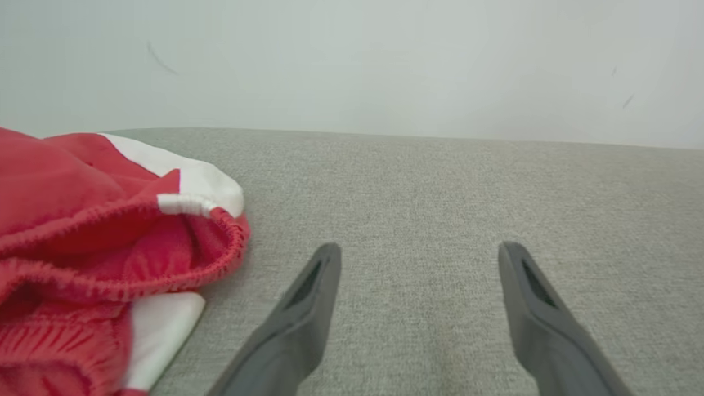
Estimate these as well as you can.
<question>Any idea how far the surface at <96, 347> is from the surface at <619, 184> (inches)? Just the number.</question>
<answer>10.8</answer>
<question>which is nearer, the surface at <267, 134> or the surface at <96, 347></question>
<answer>surface at <96, 347></answer>
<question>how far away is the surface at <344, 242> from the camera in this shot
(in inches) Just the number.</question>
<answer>7.4</answer>
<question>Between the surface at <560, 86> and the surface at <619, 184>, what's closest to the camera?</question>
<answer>surface at <619, 184></answer>
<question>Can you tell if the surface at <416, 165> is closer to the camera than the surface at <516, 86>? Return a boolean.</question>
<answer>true</answer>
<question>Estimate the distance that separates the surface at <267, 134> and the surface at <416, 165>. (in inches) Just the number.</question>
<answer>5.4</answer>
